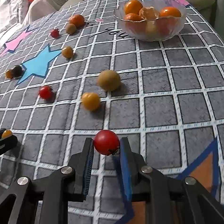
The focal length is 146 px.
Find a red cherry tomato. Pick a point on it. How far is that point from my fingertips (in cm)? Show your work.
Where the fingertips would meet: at (106, 146), depth ≈ 12.9 cm
Red cherry tomato: at (106, 142), depth ≈ 11.2 cm
Forward = object depth - fingertip depth = 11.2 - 12.9 = -1.7 cm
Right of the fingertips ≈ 0.0 cm
Down from the fingertips ≈ -0.8 cm
Distance = √(forward² + right² + down²) = √((-1.7)² + 0.0² + (-0.8)²) = 1.9 cm
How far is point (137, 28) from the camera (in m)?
0.19
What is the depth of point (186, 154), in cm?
11.4
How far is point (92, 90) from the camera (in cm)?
18.7
